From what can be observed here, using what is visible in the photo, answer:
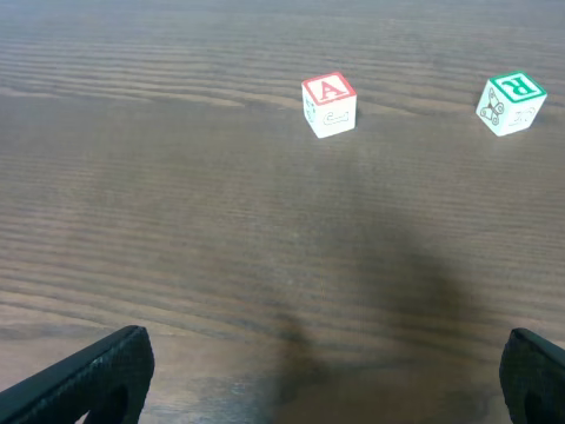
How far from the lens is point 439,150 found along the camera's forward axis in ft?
0.846

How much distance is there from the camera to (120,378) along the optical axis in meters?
0.086

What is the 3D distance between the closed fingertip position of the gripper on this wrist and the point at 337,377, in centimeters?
10.0

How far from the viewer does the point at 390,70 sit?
31.4 centimetres

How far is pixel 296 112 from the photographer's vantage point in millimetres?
294

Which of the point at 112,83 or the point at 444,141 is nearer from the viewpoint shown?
the point at 444,141

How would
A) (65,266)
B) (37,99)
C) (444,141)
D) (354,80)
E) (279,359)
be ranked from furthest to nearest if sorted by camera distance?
(37,99), (354,80), (444,141), (65,266), (279,359)

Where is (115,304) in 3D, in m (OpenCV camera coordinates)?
(-0.090, 0.050, 0.218)

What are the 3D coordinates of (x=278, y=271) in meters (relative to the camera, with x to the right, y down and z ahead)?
(-0.002, 0.034, 0.218)

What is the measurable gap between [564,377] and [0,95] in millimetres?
413

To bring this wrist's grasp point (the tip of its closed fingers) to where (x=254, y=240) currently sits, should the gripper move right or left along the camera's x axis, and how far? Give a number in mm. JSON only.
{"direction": "left", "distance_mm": 25}

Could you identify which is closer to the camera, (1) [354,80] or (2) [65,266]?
(2) [65,266]

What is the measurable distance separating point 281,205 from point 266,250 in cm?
3.3

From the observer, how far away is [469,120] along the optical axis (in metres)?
0.272

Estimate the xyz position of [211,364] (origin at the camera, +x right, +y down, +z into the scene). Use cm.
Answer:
(-3.5, 7.6, 19.3)

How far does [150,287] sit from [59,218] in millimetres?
85

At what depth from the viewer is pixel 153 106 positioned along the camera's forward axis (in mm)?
312

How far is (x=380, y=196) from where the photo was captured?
241mm

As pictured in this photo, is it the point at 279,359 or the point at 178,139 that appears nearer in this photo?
the point at 279,359

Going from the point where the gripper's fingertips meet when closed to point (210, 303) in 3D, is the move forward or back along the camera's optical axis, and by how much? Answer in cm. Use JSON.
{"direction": "forward", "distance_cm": 11.7}

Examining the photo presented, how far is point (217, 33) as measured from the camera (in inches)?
14.46

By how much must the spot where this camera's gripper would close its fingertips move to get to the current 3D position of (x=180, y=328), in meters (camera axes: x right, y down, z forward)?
(-0.062, 0.027, 0.111)

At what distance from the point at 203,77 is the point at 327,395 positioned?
0.265m

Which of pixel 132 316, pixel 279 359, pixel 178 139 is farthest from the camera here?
pixel 178 139

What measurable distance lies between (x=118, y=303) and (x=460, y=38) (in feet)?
1.137

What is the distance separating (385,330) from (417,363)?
0.071ft

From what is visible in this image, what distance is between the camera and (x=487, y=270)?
20.4 cm
